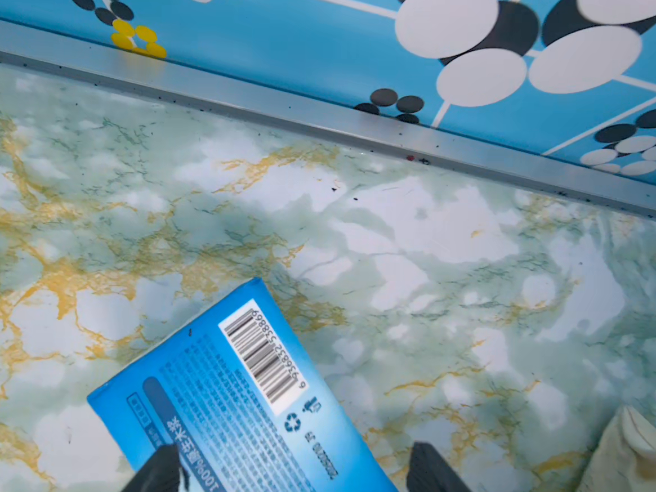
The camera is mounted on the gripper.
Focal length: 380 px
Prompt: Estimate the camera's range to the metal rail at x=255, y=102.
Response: That's 0.261m.

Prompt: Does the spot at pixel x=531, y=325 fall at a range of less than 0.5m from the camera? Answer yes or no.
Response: Yes.

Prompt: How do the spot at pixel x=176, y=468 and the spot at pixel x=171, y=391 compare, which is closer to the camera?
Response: The spot at pixel x=176, y=468, I think.

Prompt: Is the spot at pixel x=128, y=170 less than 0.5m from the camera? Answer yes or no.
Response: Yes.

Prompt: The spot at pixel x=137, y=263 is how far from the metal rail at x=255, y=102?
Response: 0.129m or so.

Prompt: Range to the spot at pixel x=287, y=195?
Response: Its depth is about 0.256m.

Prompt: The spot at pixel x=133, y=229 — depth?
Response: Somewhere near 0.224m.

